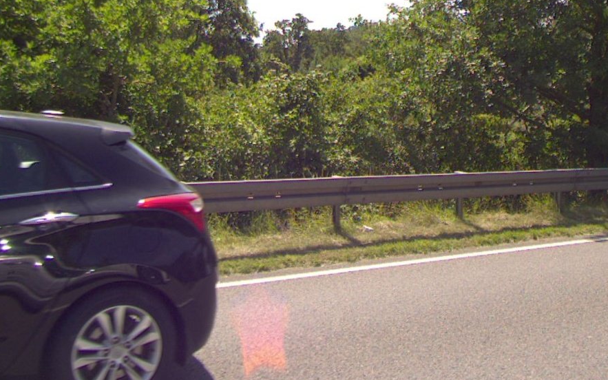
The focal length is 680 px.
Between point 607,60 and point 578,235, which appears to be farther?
point 607,60

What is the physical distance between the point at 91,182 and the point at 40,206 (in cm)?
29

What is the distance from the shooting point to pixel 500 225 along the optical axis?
28.5ft

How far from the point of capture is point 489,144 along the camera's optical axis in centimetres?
1579

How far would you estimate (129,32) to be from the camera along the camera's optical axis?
10.1m

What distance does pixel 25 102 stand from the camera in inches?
423

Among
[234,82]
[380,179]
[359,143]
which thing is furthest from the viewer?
[359,143]

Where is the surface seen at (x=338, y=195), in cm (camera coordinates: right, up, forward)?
(20, -2, 419)

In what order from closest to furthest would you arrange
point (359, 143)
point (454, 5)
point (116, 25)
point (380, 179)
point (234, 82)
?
point (380, 179), point (116, 25), point (234, 82), point (359, 143), point (454, 5)

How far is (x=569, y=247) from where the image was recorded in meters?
7.86

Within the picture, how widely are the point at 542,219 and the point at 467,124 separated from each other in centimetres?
772

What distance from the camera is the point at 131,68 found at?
9.50 m

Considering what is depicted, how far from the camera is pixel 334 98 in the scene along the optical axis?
13.5 meters

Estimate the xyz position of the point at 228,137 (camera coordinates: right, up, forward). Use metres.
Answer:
(-0.42, 0.28, 3.74)

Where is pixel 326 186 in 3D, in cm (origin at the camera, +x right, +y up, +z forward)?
(13, 3, 411)

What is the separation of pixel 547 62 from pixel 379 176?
5.76m

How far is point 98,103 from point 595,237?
8.14 meters

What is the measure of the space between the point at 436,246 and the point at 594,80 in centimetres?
829

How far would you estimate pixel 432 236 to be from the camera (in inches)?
312

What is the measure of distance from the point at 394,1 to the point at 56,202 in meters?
16.1

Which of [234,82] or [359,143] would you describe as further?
[359,143]

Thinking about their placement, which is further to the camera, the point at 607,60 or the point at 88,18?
the point at 607,60

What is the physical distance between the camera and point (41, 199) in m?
3.43
